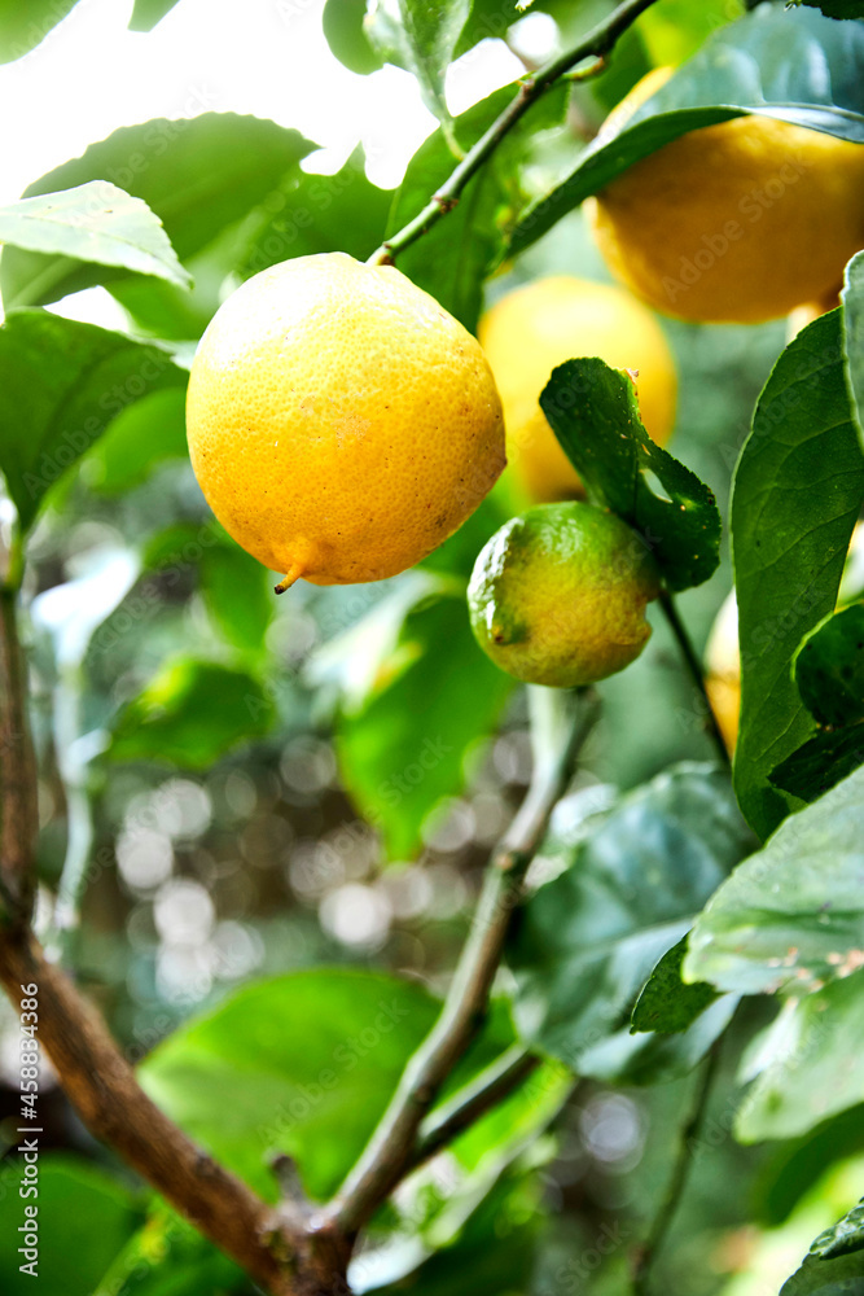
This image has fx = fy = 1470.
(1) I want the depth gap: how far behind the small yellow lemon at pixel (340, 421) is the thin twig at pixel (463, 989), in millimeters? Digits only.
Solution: 133
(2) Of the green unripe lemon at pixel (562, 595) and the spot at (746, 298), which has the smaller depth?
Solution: green unripe lemon at pixel (562, 595)
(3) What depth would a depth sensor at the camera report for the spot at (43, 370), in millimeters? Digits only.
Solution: 340
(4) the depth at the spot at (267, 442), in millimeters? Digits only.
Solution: 262
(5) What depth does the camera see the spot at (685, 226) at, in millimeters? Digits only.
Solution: 326
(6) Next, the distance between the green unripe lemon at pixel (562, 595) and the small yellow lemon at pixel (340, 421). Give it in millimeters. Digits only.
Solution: 54
